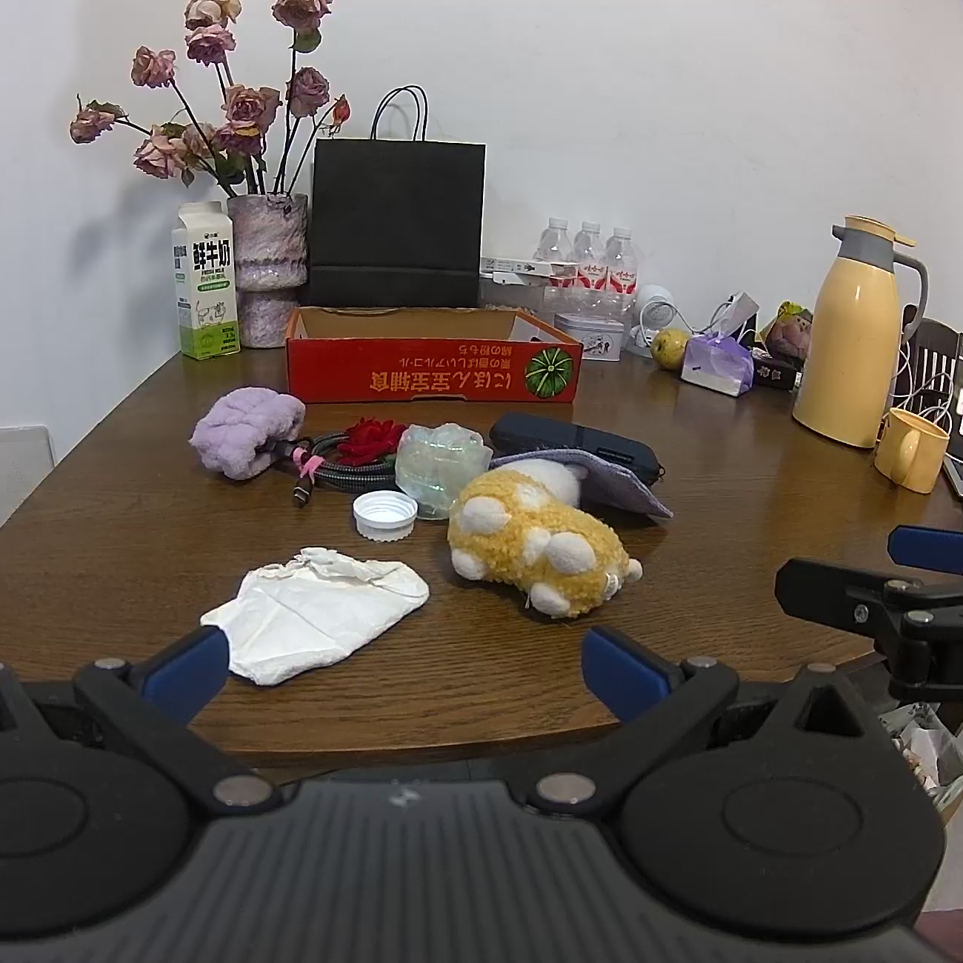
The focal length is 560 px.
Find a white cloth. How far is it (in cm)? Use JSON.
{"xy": [296, 616], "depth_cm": 27.1}
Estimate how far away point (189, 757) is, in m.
0.065
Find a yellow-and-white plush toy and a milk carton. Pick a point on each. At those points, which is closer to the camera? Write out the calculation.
Yellow-and-white plush toy: at (518, 530), depth ≈ 28.6 cm
Milk carton: at (206, 265), depth ≈ 71.4 cm
Depths: 28.6 < 71.4
Closer: yellow-and-white plush toy
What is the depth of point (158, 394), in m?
0.621
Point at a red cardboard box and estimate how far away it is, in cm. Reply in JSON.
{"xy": [341, 352], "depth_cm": 56.2}
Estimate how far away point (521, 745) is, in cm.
22.1
